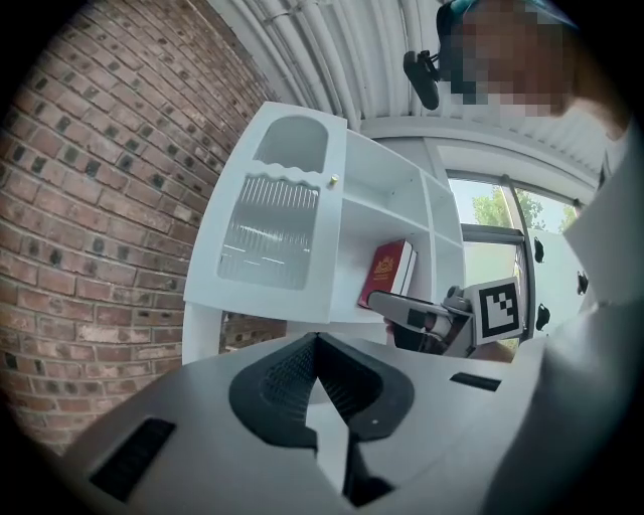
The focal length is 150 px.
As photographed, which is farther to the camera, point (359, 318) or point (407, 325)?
point (359, 318)

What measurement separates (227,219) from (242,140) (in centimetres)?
24.1

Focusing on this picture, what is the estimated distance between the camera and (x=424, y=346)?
0.571 ft

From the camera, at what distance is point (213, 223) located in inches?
10.83

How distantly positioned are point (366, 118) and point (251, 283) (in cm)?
177.6

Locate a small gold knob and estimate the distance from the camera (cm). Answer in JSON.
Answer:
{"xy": [333, 183], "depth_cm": 35.6}

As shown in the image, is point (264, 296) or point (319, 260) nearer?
point (264, 296)

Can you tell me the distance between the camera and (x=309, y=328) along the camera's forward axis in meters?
1.01

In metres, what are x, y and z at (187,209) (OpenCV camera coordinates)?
(-0.463, -0.160, 0.417)

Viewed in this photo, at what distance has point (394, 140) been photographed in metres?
1.18

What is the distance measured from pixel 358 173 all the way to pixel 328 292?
625 millimetres

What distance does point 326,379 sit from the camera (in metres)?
0.09

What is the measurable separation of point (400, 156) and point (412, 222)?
1.069ft

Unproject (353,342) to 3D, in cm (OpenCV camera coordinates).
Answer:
(2.2, 5.7, 9.0)

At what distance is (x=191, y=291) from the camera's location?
240mm

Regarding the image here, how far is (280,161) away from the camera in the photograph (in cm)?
35.4

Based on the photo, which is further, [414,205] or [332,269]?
[414,205]

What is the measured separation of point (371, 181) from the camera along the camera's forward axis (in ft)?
2.32
